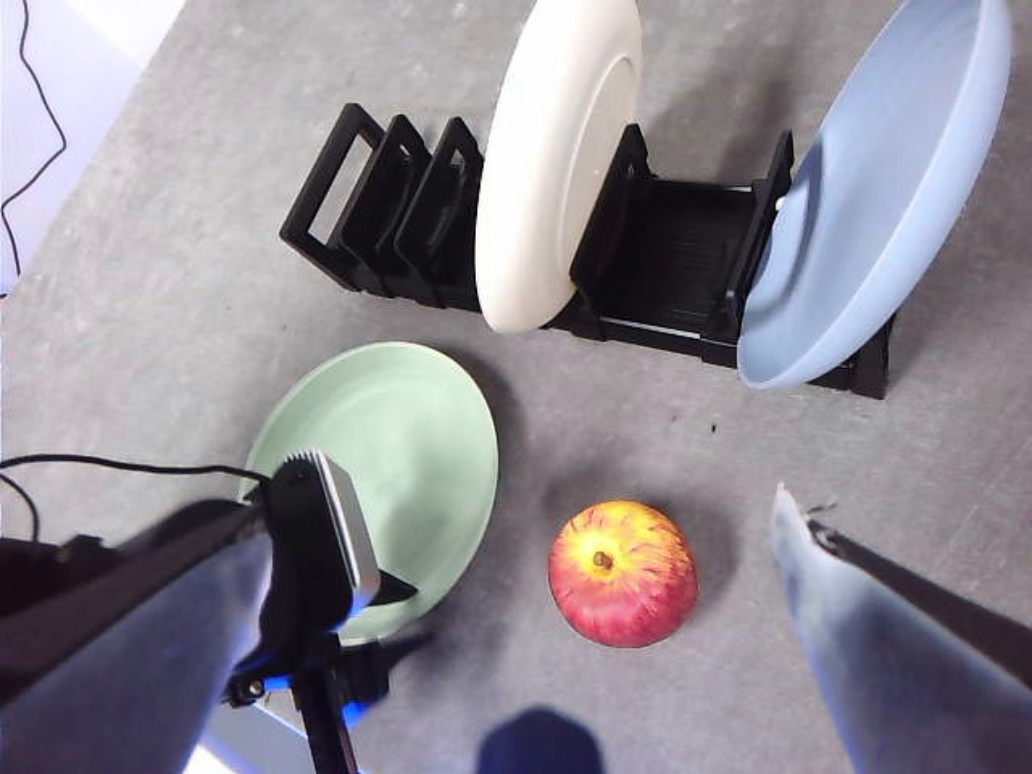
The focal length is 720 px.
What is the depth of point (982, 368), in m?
0.376
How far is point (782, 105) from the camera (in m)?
0.488
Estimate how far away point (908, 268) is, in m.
0.259
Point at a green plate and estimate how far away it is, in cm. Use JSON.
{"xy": [387, 444], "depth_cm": 51.1}
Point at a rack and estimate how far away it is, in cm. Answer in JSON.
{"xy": [678, 258], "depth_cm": 46.7}
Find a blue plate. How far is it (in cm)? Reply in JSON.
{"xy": [878, 178], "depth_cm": 36.5}
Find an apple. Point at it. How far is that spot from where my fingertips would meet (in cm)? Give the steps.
Where the fingertips would meet: pixel (528, 524), depth ≈ 13.4 cm
Apple: pixel (624, 573), depth ≈ 34.6 cm
Forward = object depth - fingertip depth = 34.6 - 13.4 = 21.2 cm
Right of the fingertips ≈ 4.6 cm
Down from the fingertips ≈ 6.4 cm
Distance = √(forward² + right² + down²) = √(21.2² + 4.6² + 6.4²) = 22.6 cm
